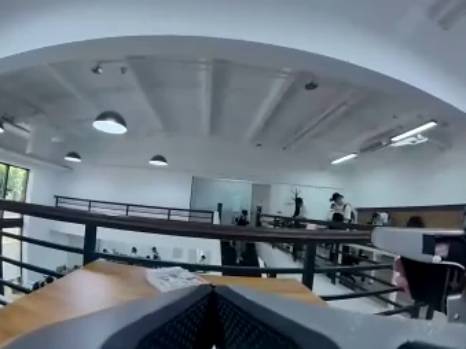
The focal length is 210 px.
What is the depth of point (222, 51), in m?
1.27
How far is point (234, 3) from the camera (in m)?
1.22
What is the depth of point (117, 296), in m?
0.62
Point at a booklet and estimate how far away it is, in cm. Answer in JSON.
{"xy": [178, 279], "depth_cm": 74.8}
